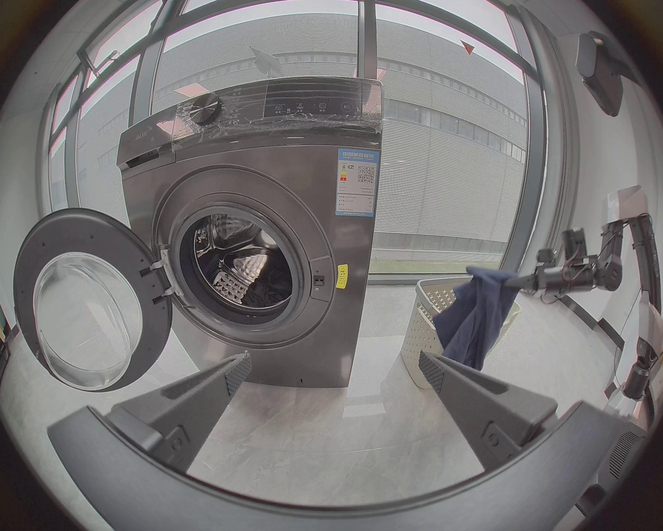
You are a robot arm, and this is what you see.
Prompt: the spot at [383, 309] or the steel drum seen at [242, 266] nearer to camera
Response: The nearer one is the steel drum seen at [242, 266].

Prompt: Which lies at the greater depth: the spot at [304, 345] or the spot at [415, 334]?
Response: The spot at [415, 334] is more distant.

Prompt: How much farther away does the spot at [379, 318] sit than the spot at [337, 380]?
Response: That's about 38.6 centimeters.

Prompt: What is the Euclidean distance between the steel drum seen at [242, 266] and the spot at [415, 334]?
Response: About 70.4 centimeters, straight-line.

